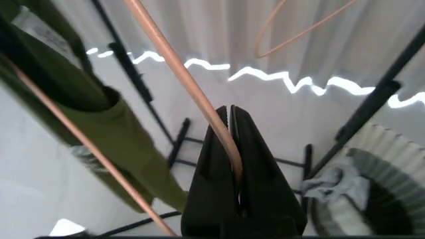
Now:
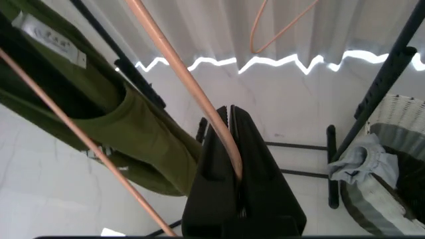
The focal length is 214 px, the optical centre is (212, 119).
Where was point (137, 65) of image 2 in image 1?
[128, 53]
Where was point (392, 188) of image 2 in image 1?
[360, 210]
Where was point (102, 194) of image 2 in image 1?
[68, 183]
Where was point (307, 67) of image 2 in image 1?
[294, 86]
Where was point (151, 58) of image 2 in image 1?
[141, 51]
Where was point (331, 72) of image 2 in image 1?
[315, 95]
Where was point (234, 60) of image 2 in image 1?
[227, 66]
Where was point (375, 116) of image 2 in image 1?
[354, 141]
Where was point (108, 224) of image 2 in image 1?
[69, 217]
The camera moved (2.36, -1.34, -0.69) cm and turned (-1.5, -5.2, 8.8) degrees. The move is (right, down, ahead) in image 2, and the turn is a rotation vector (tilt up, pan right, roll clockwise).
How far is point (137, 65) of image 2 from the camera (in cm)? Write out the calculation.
Match in image 1: (128, 53)
Lens distortion: small
With the camera's turn undone = (128, 53) rotated by (1.5, 5.2, -8.8) degrees = (140, 61)
Disparity in y = 61 − 65 = -4 px, too small to triangulate
Depth by eye ≈ 176.6 cm
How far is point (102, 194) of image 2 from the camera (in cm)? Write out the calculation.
Match in image 1: (68, 183)
Lens distortion: small
With the camera's turn undone = (68, 183) rotated by (1.5, 5.2, -8.8) degrees = (106, 192)
Disparity in x = 106 − 102 = 4 px, too small to triangulate
Depth by eye ≈ 132.3 cm
